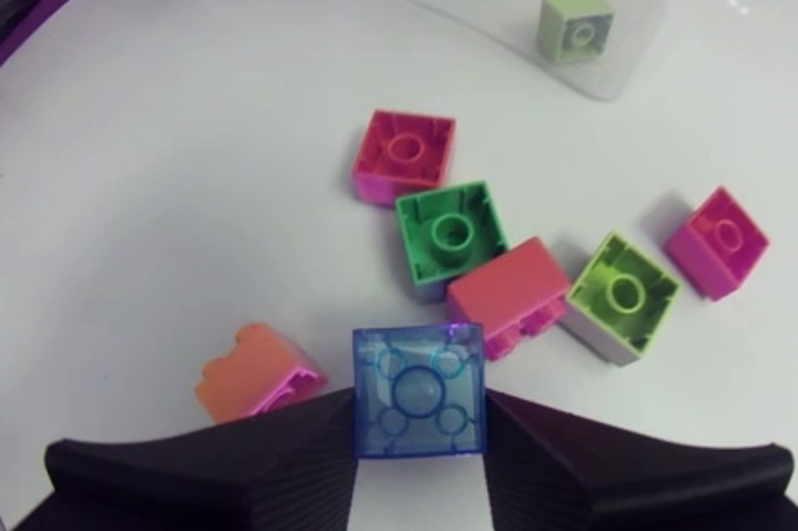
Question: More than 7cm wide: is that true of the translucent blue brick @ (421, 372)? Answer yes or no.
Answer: no

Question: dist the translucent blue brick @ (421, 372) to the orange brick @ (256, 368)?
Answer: 5.1cm

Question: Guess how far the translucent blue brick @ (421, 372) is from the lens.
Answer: 9.8cm

